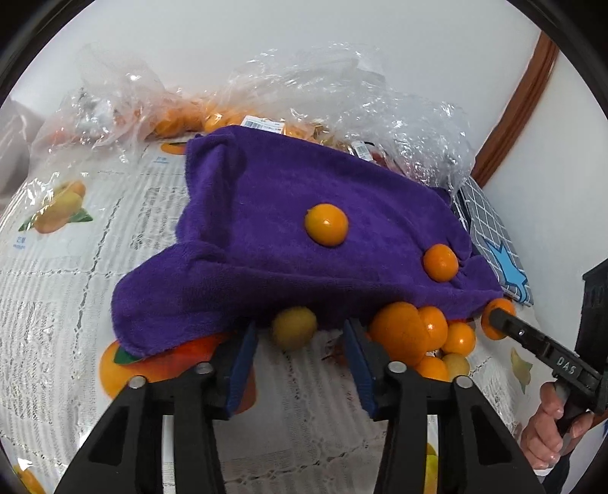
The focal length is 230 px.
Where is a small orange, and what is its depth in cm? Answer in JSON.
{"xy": [326, 222], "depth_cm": 17.0}
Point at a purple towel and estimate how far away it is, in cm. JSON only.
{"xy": [243, 254], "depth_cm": 15.3}
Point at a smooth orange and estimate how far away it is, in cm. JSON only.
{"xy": [461, 340], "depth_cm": 14.5}
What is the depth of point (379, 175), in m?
0.292
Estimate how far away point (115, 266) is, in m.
0.115
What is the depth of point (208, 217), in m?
0.128
